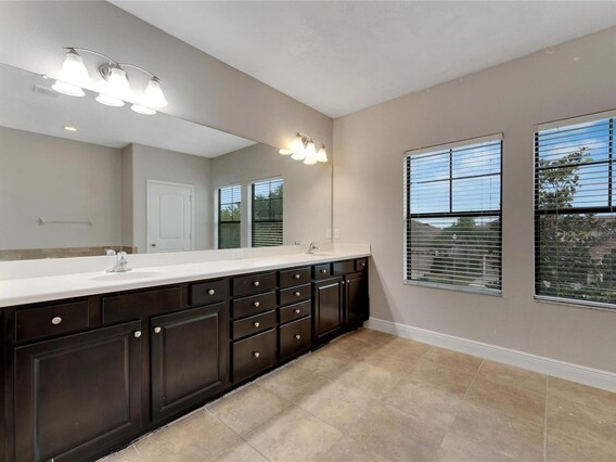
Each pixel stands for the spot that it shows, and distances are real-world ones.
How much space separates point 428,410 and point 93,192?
2605mm

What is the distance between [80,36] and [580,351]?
410 cm

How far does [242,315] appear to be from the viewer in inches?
78.2

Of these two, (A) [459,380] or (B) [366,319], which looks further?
(B) [366,319]

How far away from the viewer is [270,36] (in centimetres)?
213

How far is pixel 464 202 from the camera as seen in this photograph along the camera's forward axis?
277 cm

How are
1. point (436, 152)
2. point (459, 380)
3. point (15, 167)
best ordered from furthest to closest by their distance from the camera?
point (436, 152) → point (459, 380) → point (15, 167)

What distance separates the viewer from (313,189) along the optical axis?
346cm

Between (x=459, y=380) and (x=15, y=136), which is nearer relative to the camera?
(x=15, y=136)

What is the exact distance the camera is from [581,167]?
2240 millimetres

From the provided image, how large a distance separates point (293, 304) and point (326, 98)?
222cm

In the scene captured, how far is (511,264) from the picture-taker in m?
2.51

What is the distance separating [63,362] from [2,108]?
1.41m

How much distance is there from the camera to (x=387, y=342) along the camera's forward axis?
298 centimetres

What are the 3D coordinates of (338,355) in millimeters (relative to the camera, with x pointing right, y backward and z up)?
(283, -2650, -1158)

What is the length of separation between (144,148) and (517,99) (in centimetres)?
306

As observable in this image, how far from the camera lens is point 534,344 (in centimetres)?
243

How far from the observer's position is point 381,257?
129 inches

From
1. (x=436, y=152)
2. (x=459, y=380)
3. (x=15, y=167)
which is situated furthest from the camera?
(x=436, y=152)

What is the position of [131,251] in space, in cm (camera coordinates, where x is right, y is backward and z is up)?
(-124, -194, -14)

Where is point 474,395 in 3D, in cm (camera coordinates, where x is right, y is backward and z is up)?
(117, -205, -116)

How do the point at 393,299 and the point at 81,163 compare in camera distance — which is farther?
the point at 393,299

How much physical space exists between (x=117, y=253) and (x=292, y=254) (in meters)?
1.74
